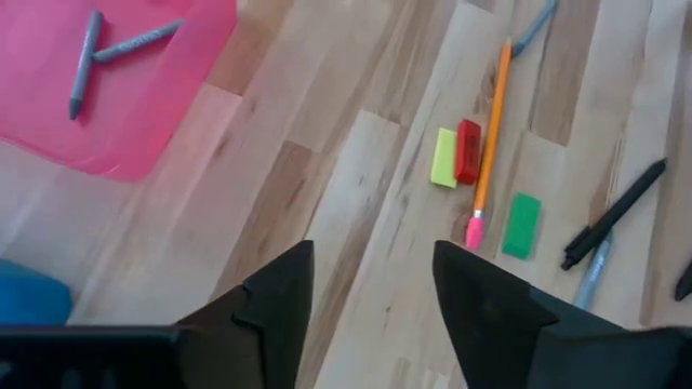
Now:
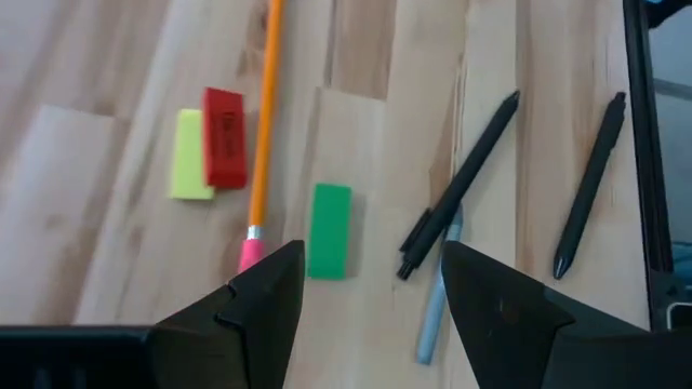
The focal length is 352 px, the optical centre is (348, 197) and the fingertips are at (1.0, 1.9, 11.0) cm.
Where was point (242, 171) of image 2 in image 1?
[474, 174]
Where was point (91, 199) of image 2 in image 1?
[383, 171]
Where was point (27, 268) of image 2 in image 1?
[347, 204]
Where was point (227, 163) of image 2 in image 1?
[469, 168]
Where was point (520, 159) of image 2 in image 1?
[660, 208]
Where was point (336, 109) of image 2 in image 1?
[533, 147]
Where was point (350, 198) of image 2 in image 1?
[540, 207]
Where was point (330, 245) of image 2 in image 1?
[523, 235]
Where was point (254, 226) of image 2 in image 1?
[478, 210]
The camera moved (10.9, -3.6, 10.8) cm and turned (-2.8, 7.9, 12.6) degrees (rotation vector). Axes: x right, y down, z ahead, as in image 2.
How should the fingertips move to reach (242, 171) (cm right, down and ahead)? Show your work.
In image 1: (474, 174)
Lens distortion: small
With the camera's turn undone = (474, 174) rotated by (2.8, -7.9, -12.6) degrees = (413, 137)
Shift in x = 413 - 242 = 171 px
Pixels from centre = 413 - 348 = 65 px
Depth = (focal length × move right - pixels from centre × move ahead) / shift = (352 × 10.9 - 65 × 10.8) / 171 = (3836.8 - 702) / 171 = 3134.8 / 171 = 18.3 cm
Right of the camera = (x - centre x) × depth / focal length = (242 - 348) × 18.3 / 352 = -5.5 cm
Down from the camera = (y - centre y) × depth / focal length = (171 - 197) × 18.3 / 352 = -1.4 cm
Offset = (right, down, depth) - fingertips = (-5.5, -1.4, 18.3) - (1.0, 1.9, 11.0) = (-6.5, -3.3, 7.3) cm
If I closed now, would that point be between the fingertips? no
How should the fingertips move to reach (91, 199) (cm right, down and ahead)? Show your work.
In image 1: (383, 171)
Lens distortion: small
With the camera's turn undone = (383, 171) rotated by (2.8, -7.9, -12.6) degrees = (326, 152)
Shift in x = 326 - 91 = 235 px
Pixels from centre = 326 - 348 = -22 px
Depth = (focal length × move right - pixels from centre × move ahead) / shift = (352 × 10.9 - (-22) × 10.8) / 235 = (3836.8 - (-237.6)) / 235 = 4074.4 / 235 = 17.3 cm
Right of the camera ≈ -12.8 cm
Down from the camera ≈ 0.1 cm
Offset = (right, down, depth) - fingertips = (-12.8, 0.1, 17.3) - (1.0, 1.9, 11.0) = (-13.8, -1.8, 6.3) cm
If I closed now, would that point be between the fingertips? no
